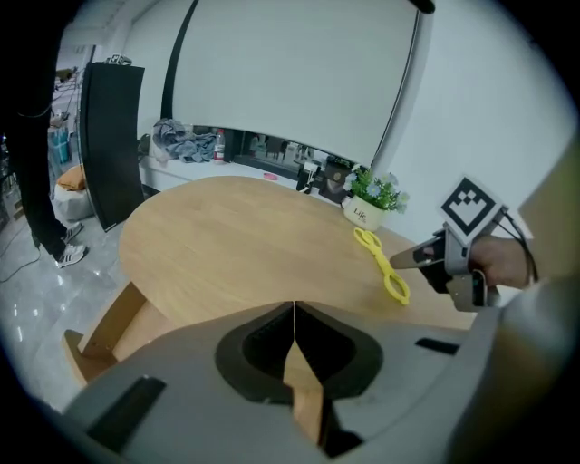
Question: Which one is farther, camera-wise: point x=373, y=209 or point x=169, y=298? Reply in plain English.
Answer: That would be point x=373, y=209.

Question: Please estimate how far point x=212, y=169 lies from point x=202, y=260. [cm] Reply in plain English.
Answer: Just about 79.6 centimetres.

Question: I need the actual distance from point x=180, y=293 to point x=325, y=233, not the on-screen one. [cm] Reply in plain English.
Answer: 28.7 centimetres or so.

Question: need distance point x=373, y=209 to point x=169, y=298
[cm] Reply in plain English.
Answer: roughly 46.9 centimetres

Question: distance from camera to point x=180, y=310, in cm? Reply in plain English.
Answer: That's 11.1 centimetres.

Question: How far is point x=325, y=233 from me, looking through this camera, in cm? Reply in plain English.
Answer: I'd estimate 31.1 centimetres.

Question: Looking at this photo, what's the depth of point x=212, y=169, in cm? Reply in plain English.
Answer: Looks like 73.2 centimetres.

